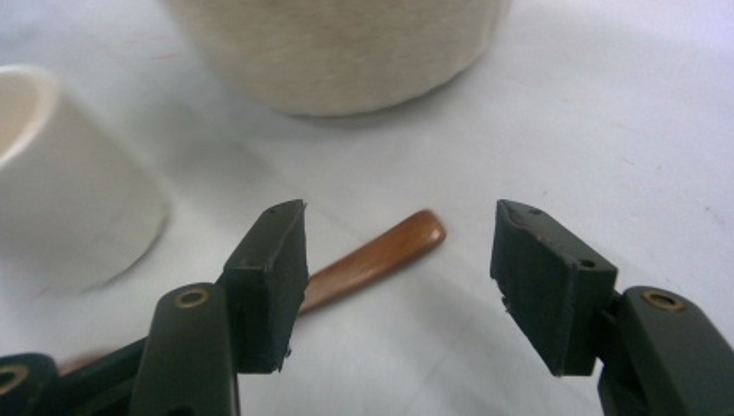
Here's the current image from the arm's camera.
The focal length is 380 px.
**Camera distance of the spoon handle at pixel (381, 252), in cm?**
14.4

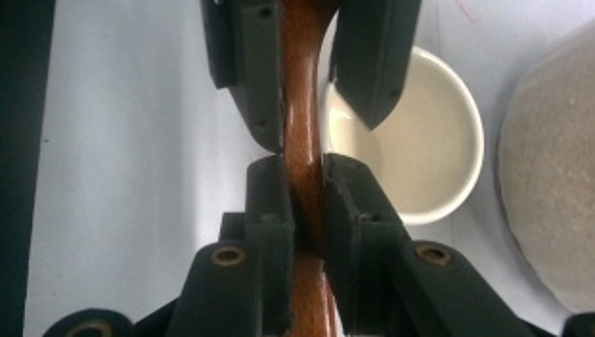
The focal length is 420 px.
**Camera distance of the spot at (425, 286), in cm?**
6.3

